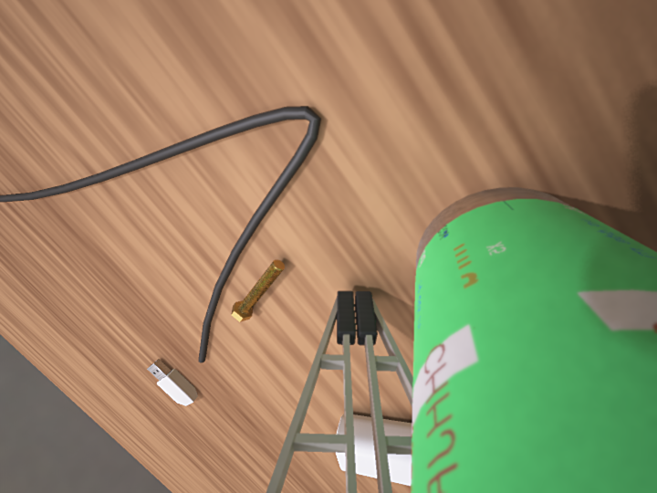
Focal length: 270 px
I'd like to know the distance between the USB stick at column 173, row 383 and the spot at column 179, row 395. Answer in a sentence.
=> I'd say 1 centimetre.
Taking depth into account, what's the distance between the bolt at column 256, row 292 and the spot at column 18, row 277? Answer in a sentence.
=> My estimate is 21 centimetres.
Ranking the USB stick at column 173, row 383 and the bolt at column 256, row 292 by distance from the camera, which comes out farther? Answer in a sentence.
=> The farther one is the USB stick.
If I'm looking through this camera, how far away is the spot at column 265, row 34? Answer in a sentence.
=> It's roughly 9 centimetres from the lens.
When you look at this picture and think about how far things are from the camera, which would you say is nearer, the spot at column 254, row 4 or the spot at column 18, row 277? Tell me briefly.
=> The spot at column 254, row 4, it seems.
how far away is the spot at column 179, row 395 from the camera in this shot
Tell me briefly.
=> Approximately 18 centimetres.
